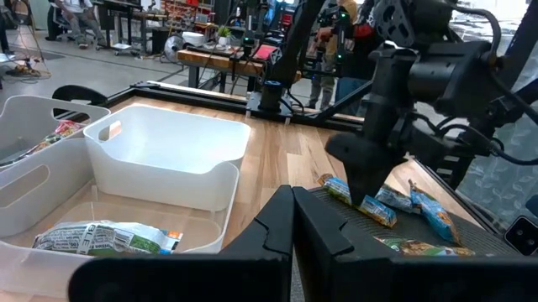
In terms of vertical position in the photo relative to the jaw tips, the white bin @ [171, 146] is further up.
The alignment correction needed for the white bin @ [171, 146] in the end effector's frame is 178 mm left and 88 mm down.
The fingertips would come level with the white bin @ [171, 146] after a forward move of 333 mm.
